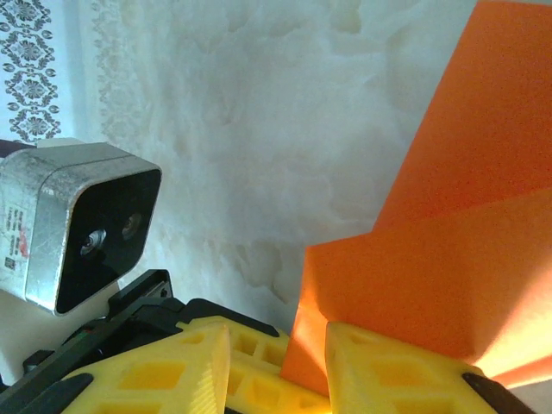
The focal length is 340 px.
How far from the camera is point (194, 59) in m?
0.205

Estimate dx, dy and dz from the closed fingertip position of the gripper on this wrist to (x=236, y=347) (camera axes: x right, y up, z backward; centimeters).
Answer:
(-1.5, -1.6, -3.3)

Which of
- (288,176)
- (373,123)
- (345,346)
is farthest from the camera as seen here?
(288,176)

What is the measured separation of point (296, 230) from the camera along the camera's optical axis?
142 millimetres

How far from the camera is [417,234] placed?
0.070 metres

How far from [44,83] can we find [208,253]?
1.793ft

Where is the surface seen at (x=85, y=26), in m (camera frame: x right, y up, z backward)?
(-0.278, 0.269, -0.490)

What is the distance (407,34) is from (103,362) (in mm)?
110

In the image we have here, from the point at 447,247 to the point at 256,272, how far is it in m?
0.115

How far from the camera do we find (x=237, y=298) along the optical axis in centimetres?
19.0

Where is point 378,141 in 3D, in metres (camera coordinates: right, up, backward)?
(0.032, 0.022, -0.105)

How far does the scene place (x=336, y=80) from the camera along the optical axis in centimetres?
11.6

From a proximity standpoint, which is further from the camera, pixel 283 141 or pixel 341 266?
pixel 283 141

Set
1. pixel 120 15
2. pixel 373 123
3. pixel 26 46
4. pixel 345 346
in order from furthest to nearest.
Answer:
1. pixel 26 46
2. pixel 120 15
3. pixel 373 123
4. pixel 345 346

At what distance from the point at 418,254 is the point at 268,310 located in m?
0.107

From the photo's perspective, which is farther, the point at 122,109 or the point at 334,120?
the point at 122,109

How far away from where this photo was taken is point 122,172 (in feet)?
0.327

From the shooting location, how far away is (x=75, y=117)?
59.4 centimetres

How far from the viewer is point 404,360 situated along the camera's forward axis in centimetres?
7.0

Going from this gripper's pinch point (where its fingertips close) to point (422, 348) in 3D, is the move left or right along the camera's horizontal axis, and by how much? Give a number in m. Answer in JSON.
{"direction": "right", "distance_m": 0.031}

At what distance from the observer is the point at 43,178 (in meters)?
0.084

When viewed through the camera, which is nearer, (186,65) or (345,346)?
(345,346)

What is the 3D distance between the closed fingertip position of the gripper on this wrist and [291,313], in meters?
0.059

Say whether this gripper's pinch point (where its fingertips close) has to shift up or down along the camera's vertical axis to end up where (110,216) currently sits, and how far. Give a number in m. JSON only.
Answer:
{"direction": "up", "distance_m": 0.033}

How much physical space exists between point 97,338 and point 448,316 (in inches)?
4.30

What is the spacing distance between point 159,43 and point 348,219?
21.6 centimetres

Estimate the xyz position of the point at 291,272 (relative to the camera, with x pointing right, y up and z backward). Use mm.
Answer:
(6, -27, -148)
